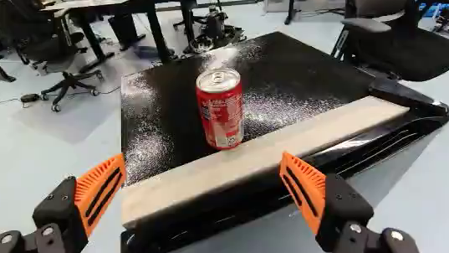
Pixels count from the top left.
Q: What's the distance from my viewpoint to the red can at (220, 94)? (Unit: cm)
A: 22.5 centimetres.
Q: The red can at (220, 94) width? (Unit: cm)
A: 5.2 centimetres
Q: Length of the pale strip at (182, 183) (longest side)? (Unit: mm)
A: Maybe 413 millimetres.
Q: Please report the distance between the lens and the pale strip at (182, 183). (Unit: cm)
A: Approximately 25.3 centimetres.
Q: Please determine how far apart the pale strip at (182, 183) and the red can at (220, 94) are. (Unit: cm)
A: Roughly 12.3 centimetres in a straight line.
